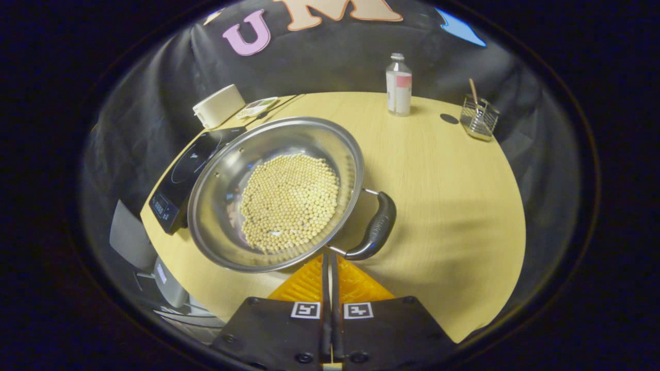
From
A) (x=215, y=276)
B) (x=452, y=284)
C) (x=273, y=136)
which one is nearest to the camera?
(x=452, y=284)

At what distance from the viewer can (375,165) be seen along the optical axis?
10.95 inches

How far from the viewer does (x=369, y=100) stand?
0.437 metres

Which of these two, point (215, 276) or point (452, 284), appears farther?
point (215, 276)

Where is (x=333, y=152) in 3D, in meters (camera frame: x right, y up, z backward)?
(0.004, 0.065, -0.246)

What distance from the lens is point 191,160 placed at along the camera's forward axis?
0.967 ft

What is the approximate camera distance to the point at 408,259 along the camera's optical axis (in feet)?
0.582

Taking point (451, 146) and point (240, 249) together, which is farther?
point (451, 146)

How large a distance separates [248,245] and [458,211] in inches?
12.71

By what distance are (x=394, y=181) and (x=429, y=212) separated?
8.0 cm

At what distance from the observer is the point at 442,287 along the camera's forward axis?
0.142m

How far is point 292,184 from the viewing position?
262 millimetres

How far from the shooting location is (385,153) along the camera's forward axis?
0.957 ft

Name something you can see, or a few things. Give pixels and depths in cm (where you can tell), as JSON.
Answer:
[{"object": "pot", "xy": [221, 170], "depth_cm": 24.1}, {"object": "flat black induction cooktop", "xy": [177, 177]}, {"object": "pale wood-grain table", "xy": [443, 175], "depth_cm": 24.5}]

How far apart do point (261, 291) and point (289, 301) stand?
6.13 inches

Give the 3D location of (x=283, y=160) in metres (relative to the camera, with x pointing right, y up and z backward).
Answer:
(-0.086, 0.060, -0.286)

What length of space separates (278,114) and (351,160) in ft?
1.286

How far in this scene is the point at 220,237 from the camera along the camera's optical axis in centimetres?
18.6
